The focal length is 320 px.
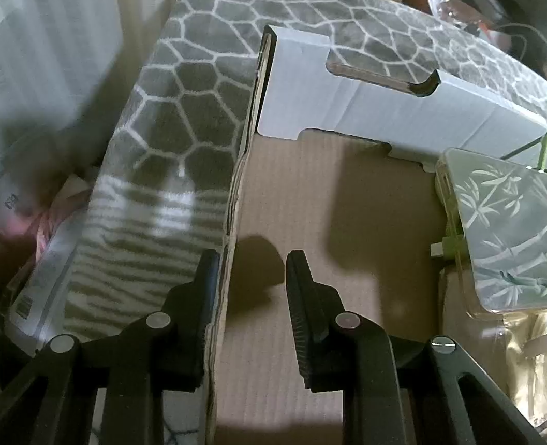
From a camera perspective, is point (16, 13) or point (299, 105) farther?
point (16, 13)

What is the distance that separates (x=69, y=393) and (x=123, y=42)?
1.297 ft

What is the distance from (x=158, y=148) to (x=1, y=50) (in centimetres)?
23.6

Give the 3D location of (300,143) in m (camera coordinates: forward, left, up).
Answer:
(0.161, -0.014, 0.040)

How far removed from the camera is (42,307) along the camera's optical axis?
1.070 feet

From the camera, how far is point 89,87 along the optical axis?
33.6 centimetres

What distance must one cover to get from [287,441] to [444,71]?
0.906 ft

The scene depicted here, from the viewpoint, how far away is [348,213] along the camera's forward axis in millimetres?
154

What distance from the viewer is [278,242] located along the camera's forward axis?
0.14 metres

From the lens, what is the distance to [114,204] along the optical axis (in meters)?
0.14

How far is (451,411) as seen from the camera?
0.171 feet

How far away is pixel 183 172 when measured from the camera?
0.491 feet

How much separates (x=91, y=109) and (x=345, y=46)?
0.35 m

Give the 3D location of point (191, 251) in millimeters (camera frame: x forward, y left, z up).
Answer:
(138, 36, -13)

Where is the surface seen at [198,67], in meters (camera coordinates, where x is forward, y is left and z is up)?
(0.172, 0.045, 0.092)

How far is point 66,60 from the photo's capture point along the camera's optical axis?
27.7 centimetres

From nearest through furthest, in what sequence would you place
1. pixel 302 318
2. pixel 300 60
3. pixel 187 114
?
pixel 302 318 < pixel 300 60 < pixel 187 114

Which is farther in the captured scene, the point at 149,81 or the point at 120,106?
the point at 120,106

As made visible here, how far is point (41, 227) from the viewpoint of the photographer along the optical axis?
38.7cm

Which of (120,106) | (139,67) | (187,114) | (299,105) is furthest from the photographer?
(120,106)

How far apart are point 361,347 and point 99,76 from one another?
1.354ft

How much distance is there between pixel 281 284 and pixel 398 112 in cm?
9.6

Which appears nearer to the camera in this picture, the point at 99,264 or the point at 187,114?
the point at 99,264
